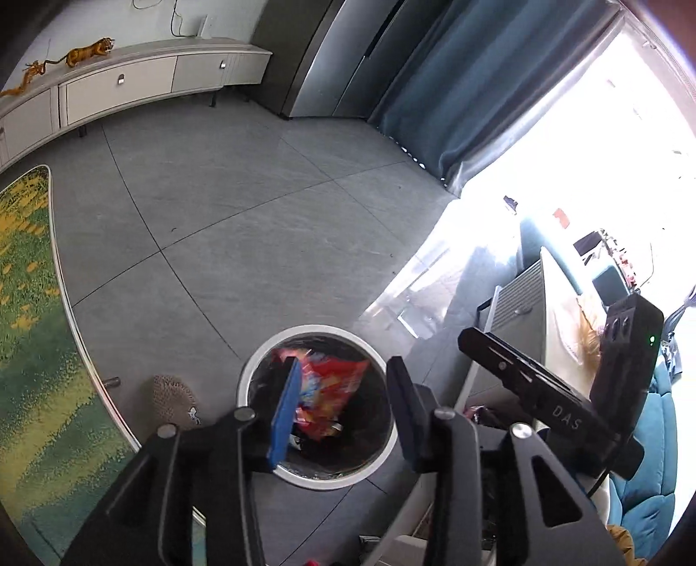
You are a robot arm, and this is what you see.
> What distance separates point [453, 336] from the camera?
approx. 94.4 cm
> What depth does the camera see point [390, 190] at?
approx. 130.1 cm
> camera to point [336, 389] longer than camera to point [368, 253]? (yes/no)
no
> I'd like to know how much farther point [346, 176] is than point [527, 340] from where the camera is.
approx. 61.1 cm
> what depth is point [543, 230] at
approx. 115.1 cm
